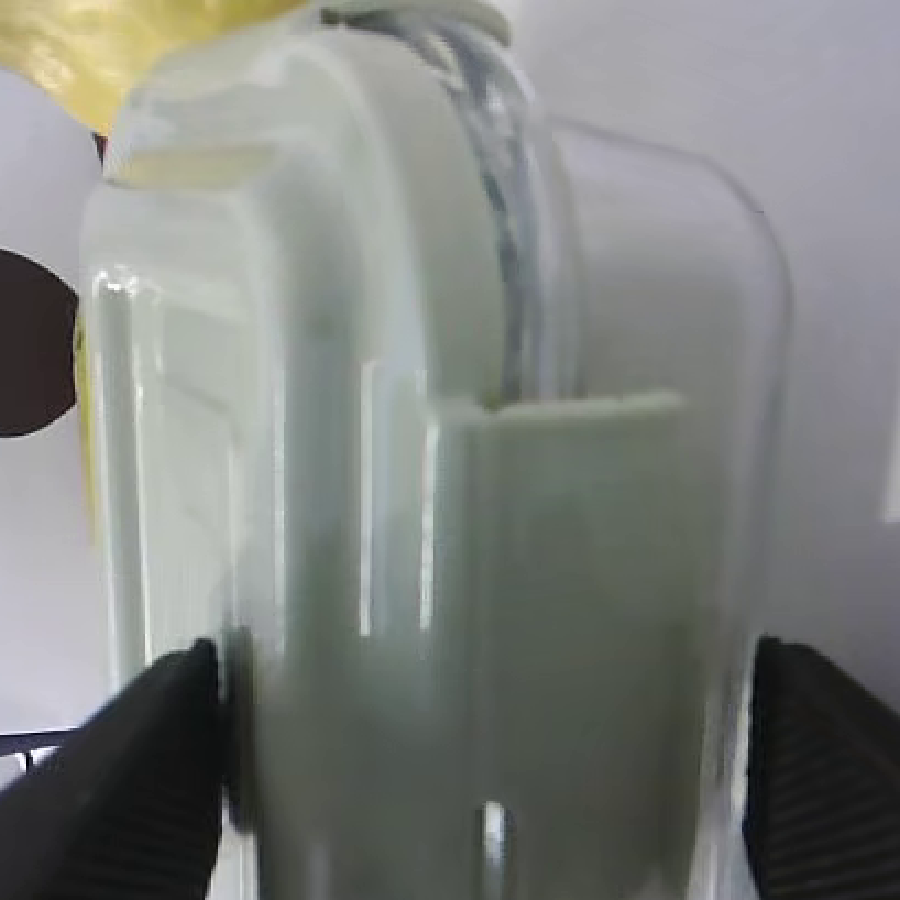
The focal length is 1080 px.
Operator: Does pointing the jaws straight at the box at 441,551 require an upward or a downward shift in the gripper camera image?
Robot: up
